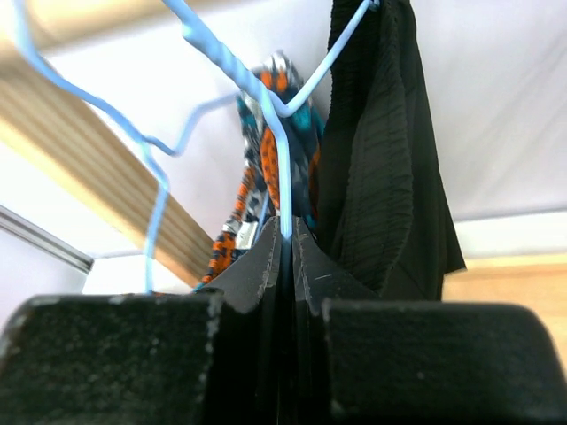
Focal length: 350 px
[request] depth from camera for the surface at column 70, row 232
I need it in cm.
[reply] Roughly 69.6 cm.
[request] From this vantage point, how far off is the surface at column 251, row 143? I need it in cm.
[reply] The camera is 28.8 cm from the surface at column 251, row 143.
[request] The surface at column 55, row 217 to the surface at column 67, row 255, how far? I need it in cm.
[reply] Straight line: 16.0 cm.
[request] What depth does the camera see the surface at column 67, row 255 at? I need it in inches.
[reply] I'd estimate 30.4 in.
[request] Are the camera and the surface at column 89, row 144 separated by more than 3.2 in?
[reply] Yes.
